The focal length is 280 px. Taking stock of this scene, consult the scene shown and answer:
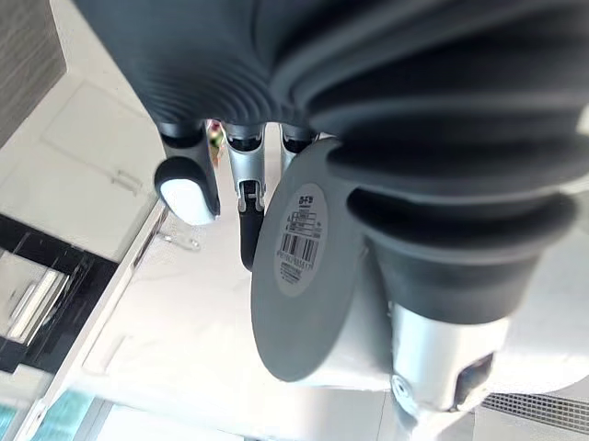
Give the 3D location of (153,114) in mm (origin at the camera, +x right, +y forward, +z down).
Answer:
(-49, 91, -38)

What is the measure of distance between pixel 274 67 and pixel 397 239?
1.83 inches

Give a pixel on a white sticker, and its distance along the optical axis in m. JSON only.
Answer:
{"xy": [300, 238], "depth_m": 0.101}

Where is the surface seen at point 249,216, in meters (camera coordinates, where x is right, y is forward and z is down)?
(-0.030, 0.158, -0.007)

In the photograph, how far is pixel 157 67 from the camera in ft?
0.225

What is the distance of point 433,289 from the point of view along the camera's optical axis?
62 mm

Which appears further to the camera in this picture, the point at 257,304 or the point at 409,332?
the point at 257,304

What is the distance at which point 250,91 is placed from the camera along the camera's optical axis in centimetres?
7.1

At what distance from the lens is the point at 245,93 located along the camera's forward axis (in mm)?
72

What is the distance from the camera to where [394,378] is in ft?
0.266

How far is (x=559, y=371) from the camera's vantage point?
0.093 meters

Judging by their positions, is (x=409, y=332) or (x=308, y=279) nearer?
(x=409, y=332)

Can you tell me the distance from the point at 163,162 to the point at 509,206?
10.8 cm

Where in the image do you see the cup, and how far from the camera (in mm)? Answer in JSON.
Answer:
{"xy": [294, 341], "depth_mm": 92}

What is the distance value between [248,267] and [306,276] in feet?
0.261

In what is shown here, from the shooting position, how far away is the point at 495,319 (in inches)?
2.47

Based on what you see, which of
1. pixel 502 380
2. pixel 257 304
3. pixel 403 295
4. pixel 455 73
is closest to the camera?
pixel 455 73

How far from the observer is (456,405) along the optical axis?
7.5 cm
